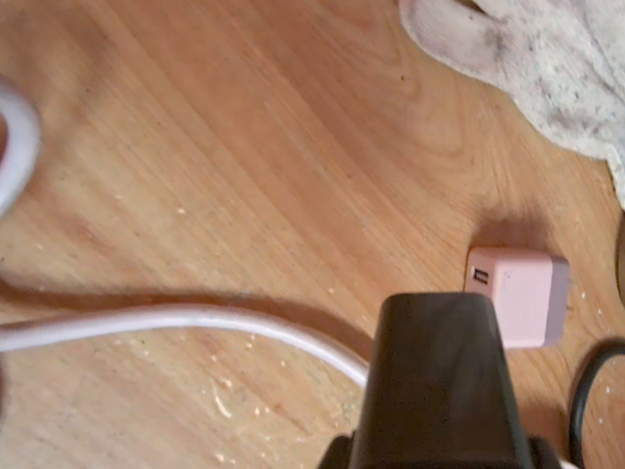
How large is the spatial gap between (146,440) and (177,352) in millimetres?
29

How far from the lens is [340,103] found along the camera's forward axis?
0.20 meters

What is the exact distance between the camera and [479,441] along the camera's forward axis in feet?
0.22

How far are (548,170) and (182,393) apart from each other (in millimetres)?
191

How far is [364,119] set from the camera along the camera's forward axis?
20.1 centimetres

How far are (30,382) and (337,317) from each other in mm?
100

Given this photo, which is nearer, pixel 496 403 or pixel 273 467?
pixel 496 403

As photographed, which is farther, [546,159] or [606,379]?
[606,379]

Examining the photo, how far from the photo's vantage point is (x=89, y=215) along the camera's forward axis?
179 millimetres

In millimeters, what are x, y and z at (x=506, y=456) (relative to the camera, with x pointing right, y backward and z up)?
(26, -64, -28)

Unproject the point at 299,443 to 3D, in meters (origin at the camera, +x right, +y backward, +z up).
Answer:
(-0.002, -0.214, -0.078)

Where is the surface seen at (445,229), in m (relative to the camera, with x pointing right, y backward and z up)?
(0.063, -0.221, 0.002)

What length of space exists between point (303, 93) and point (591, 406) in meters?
0.24

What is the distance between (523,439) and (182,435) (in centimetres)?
15.4

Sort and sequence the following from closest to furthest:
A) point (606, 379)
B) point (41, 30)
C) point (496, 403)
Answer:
point (496, 403)
point (41, 30)
point (606, 379)

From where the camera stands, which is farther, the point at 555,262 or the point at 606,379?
the point at 606,379

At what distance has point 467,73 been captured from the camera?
0.20 meters

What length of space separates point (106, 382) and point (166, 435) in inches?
1.10

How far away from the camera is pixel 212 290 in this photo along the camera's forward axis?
194 mm

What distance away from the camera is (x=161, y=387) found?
0.19m

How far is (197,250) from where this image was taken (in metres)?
0.19

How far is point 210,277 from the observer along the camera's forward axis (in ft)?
0.63

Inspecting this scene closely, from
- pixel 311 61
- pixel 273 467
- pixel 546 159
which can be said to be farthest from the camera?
pixel 546 159
